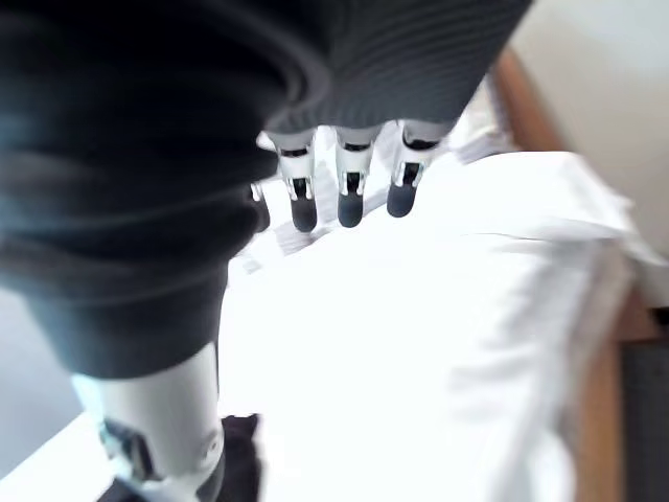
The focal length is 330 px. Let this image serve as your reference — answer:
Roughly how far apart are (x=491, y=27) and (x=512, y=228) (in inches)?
16.12

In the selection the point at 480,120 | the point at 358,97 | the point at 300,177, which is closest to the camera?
the point at 358,97

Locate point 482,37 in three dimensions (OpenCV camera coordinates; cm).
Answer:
(3.5, -4.9, 7.0)

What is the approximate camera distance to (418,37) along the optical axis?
0.069 meters

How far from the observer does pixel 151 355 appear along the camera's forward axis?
64 mm

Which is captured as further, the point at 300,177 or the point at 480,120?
the point at 480,120

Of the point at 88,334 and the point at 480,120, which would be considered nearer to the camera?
the point at 88,334

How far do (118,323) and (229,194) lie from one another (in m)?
0.031

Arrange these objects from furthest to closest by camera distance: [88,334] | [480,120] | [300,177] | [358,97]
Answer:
[480,120] > [300,177] > [358,97] > [88,334]

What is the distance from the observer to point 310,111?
88mm

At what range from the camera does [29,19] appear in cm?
3.9

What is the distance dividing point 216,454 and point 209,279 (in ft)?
0.207

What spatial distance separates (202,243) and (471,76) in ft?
0.255

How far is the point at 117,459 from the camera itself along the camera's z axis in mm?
86

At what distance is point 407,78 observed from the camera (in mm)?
82

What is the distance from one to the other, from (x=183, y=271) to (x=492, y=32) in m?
0.080

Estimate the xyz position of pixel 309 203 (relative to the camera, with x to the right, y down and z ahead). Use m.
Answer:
(-0.005, -0.034, 0.178)

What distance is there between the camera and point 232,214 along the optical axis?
0.065 m

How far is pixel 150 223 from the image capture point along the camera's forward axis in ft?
0.184

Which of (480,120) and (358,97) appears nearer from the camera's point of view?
(358,97)

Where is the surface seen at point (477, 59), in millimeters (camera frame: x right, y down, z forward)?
(37, -48, 77)

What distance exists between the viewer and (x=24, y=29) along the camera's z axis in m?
0.039
